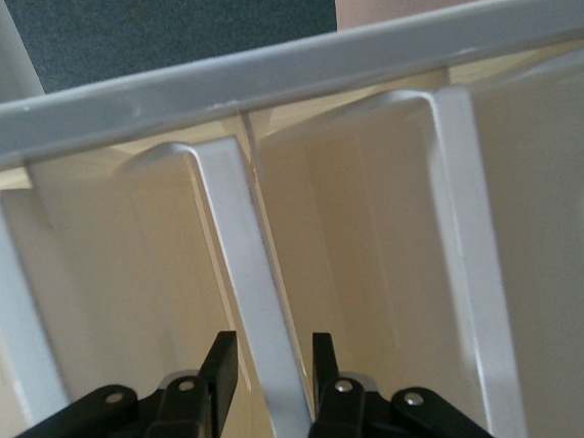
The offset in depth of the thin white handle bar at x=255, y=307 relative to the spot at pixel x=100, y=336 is -0.025 m.
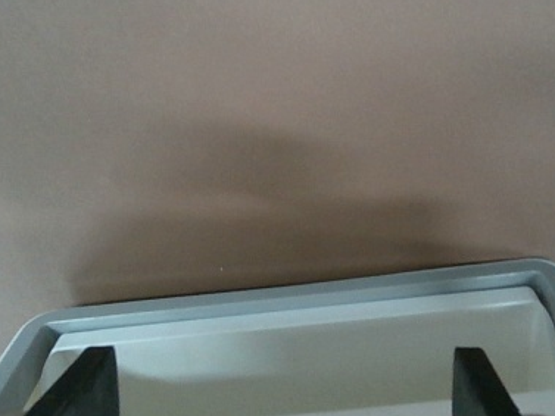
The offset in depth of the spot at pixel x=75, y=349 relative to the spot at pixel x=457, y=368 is 0.162 m.
